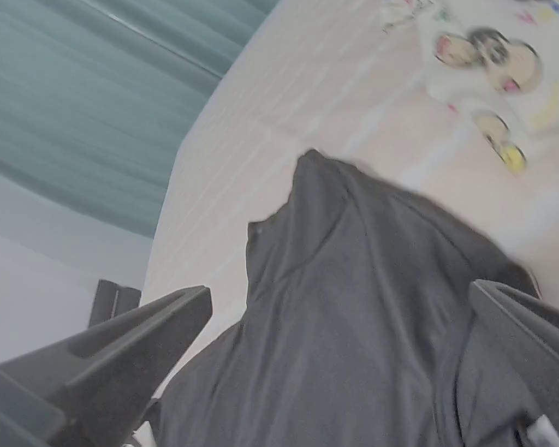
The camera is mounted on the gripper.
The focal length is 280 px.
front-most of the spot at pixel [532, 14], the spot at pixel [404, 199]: spot at pixel [532, 14]
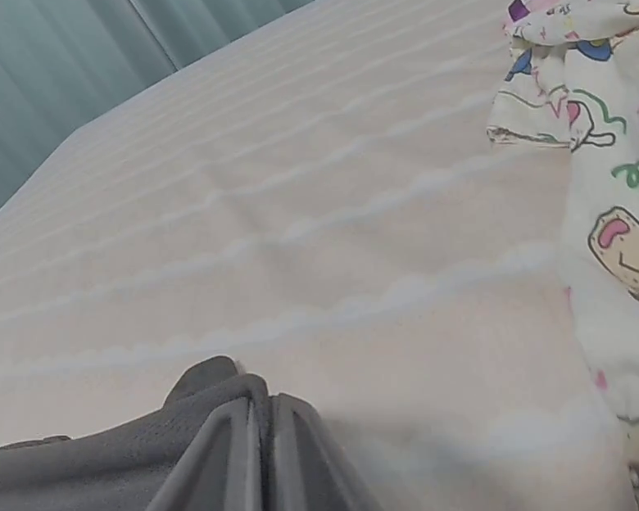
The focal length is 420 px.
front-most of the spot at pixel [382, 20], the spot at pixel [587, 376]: spot at pixel [587, 376]
